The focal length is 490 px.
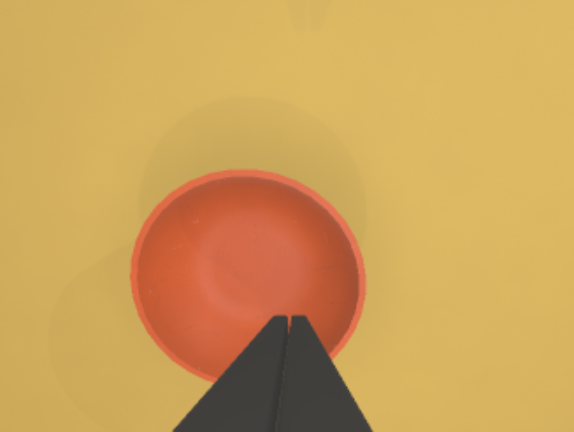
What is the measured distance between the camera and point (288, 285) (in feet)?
0.797

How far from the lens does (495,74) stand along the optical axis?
0.219 meters

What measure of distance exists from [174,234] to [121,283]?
47 millimetres

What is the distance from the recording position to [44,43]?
0.749ft

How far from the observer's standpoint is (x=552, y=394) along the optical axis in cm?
25.2

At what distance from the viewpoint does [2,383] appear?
27.0 cm

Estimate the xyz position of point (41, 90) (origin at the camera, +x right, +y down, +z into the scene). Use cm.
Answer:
(-10.9, -5.5, 23.3)

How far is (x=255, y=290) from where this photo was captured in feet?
0.802

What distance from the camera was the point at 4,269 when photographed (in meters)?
0.254

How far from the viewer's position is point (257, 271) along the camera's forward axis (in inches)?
9.53

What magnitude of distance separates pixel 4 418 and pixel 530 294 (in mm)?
293

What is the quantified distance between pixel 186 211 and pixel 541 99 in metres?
0.167

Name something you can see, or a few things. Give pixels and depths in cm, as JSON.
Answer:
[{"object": "bowl", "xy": [243, 267], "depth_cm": 24.2}]

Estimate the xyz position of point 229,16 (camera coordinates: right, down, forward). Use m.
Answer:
(-0.024, -0.084, 0.221)
